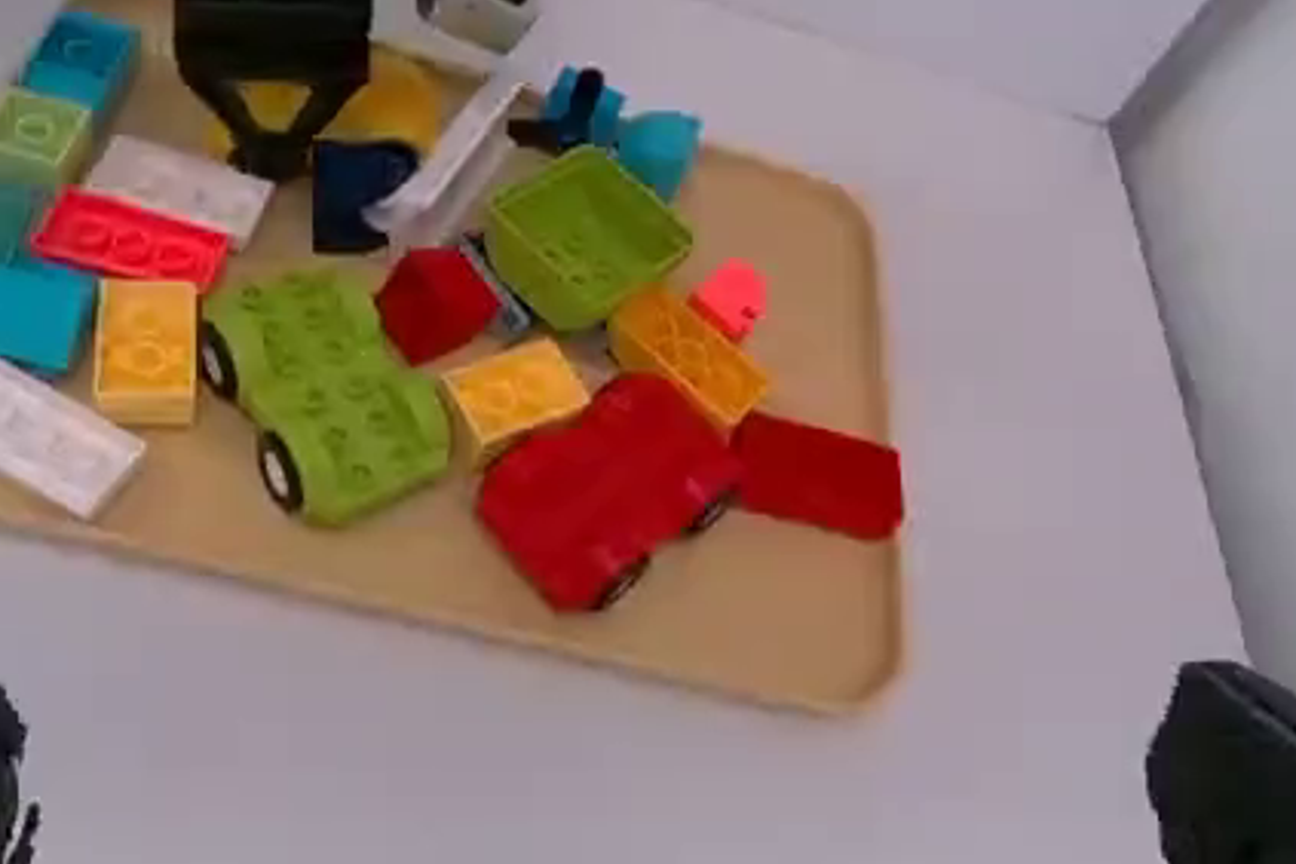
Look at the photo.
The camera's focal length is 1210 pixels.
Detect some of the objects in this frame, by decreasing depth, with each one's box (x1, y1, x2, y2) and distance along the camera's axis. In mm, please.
blue toy figure: [613, 110, 702, 202]; 537 mm
blue toy figure: [542, 67, 625, 153]; 536 mm
pink toy brick: [689, 260, 766, 343]; 489 mm
teal toy brick: [18, 12, 141, 123]; 481 mm
green toy car base: [484, 147, 692, 331]; 478 mm
yellow toy brick: [610, 288, 769, 432]; 474 mm
white toy brick: [83, 135, 273, 248]; 464 mm
red toy brick: [732, 411, 904, 539]; 459 mm
red toy brick: [377, 248, 499, 365]; 450 mm
red toy brick: [28, 187, 230, 291]; 442 mm
yellow toy brick: [441, 340, 588, 460]; 435 mm
yellow toy brick: [95, 279, 199, 426]; 411 mm
red toy car base: [478, 374, 741, 610]; 410 mm
green toy car base: [199, 273, 450, 527]; 406 mm

